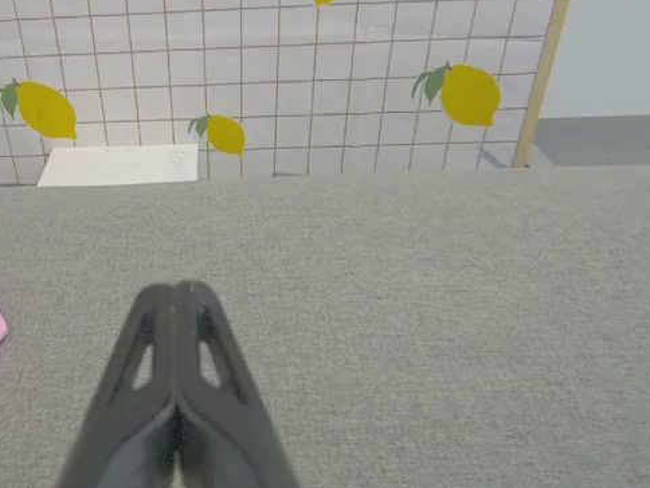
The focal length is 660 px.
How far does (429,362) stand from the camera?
0.31 meters

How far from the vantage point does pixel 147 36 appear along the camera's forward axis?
2.764ft

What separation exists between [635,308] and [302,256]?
15.9 centimetres

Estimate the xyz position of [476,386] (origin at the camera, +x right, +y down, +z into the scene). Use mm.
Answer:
(61, 60, 301)

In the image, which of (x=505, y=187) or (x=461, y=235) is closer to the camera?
(x=461, y=235)

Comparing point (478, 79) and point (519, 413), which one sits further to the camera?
point (478, 79)

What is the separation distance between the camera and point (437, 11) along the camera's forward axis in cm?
89.4

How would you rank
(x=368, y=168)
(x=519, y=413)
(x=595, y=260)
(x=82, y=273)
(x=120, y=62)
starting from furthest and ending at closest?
(x=368, y=168)
(x=120, y=62)
(x=595, y=260)
(x=82, y=273)
(x=519, y=413)

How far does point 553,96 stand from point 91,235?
0.97 metres

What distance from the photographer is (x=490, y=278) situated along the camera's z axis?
14.36 inches

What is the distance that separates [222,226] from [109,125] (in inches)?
23.23

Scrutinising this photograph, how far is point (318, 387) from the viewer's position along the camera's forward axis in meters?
0.29

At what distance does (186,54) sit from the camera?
868 mm

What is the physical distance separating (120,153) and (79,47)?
160 millimetres

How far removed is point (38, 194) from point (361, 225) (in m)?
0.22

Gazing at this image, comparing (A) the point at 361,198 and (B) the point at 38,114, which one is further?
(B) the point at 38,114

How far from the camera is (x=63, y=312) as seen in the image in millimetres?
317

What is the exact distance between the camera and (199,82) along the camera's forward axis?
0.89 m

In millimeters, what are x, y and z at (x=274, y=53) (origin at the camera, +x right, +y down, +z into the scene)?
(-68, -256, 888)

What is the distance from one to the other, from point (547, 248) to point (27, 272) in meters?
0.29

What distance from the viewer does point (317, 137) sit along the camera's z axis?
3.192 ft

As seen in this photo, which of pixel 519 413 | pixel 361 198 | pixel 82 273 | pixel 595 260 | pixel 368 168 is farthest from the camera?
pixel 368 168

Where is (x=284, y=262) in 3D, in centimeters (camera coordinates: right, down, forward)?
(-2.3, 1.0, 36.4)
